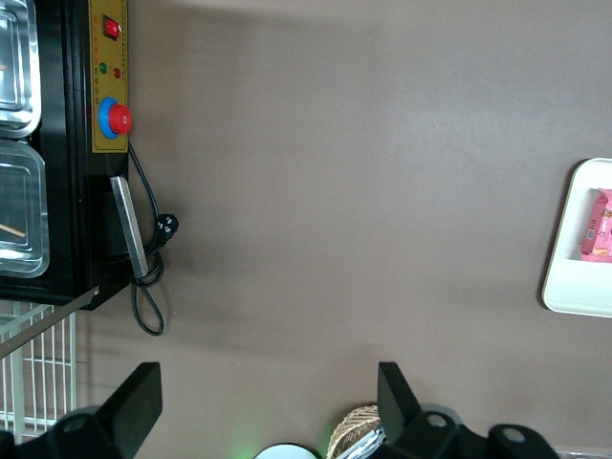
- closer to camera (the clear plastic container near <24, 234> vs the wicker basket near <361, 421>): The clear plastic container
